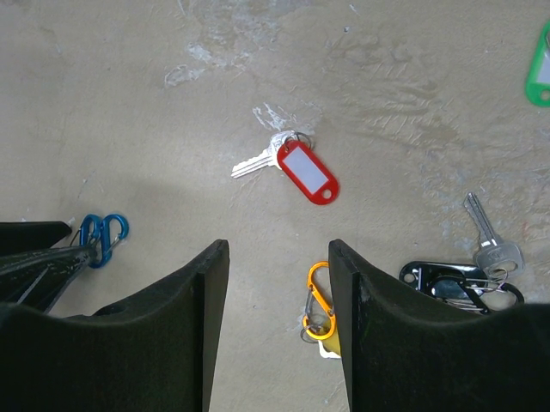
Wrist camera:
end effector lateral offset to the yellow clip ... right: 1 inch
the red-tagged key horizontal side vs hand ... right
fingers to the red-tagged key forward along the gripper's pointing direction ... 3 inches
